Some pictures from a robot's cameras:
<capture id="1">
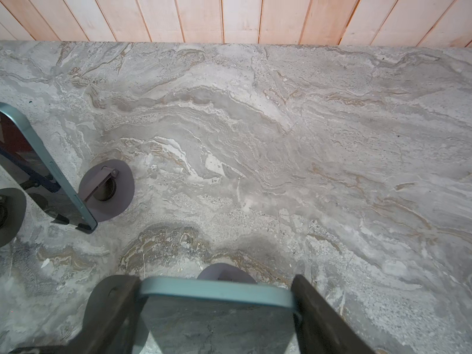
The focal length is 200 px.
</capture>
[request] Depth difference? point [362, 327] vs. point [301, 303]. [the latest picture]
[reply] 0.135 m.
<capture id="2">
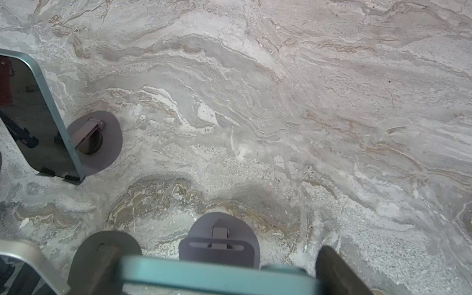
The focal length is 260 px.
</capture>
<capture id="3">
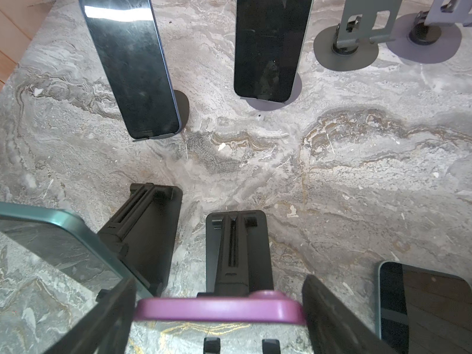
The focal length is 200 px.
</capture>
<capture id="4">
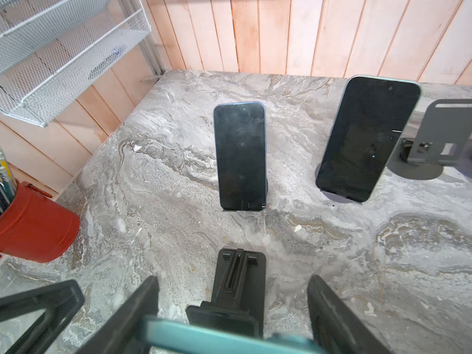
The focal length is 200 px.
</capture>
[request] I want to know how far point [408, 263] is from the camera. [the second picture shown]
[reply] 0.289 m from the camera.
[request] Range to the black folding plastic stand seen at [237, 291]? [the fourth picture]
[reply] Roughly 0.217 m.
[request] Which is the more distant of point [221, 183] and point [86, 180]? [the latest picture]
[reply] It would be point [86, 180].
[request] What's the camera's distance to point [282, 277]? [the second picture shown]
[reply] Approximately 0.084 m.
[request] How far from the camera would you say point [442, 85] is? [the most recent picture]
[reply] About 0.408 m.
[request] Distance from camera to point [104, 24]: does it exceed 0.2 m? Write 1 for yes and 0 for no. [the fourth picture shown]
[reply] 1
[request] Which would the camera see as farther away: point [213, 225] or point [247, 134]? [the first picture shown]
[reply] That's point [247, 134].
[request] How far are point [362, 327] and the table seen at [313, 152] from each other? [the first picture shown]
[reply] roughly 0.188 m
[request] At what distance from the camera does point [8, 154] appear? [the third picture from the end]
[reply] 0.335 m from the camera.
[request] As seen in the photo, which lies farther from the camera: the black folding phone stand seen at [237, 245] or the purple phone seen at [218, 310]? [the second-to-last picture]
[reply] The black folding phone stand is more distant.
